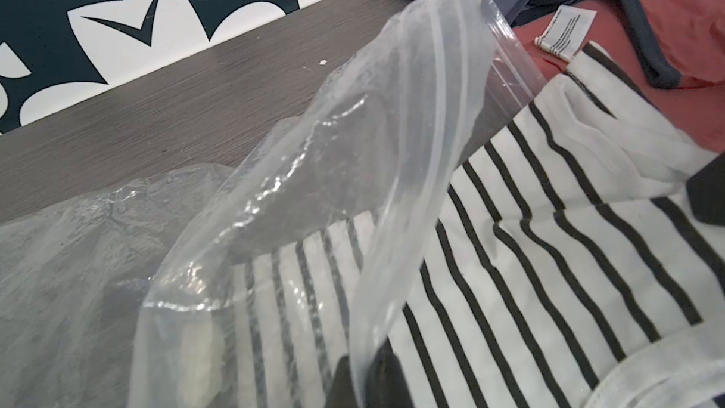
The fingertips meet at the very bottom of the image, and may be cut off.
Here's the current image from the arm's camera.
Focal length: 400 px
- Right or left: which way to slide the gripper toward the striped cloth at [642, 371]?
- Right.
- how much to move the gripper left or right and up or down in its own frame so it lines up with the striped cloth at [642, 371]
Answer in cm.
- 9.5 cm to the right, then 3.3 cm down.
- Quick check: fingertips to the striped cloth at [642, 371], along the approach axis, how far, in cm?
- 2.7 cm.
